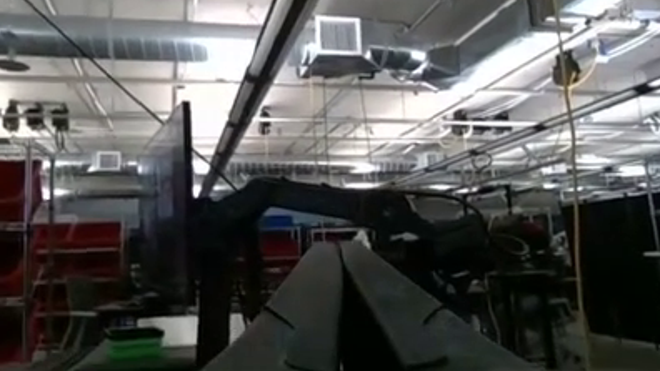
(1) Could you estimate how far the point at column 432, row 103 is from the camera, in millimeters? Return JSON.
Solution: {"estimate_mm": 5287}
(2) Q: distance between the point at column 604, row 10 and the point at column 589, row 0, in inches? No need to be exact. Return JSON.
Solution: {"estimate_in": 11}
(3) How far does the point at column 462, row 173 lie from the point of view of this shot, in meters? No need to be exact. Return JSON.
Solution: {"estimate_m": 5.58}
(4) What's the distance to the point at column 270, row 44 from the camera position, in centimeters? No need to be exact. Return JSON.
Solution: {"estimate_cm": 293}
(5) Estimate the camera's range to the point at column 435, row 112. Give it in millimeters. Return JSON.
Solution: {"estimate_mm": 5241}
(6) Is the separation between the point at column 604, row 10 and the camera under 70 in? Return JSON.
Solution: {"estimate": false}
